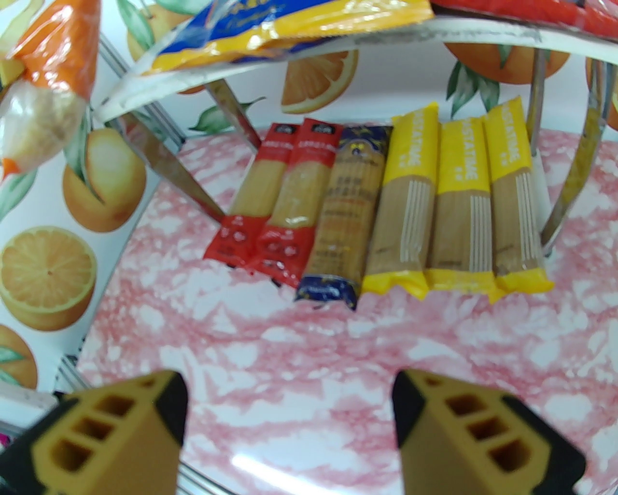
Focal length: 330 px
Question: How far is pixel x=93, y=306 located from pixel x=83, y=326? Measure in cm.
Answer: 6.6

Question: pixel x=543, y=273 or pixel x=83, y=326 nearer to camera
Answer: pixel x=543, y=273

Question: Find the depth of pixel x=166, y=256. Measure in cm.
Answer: 64.5

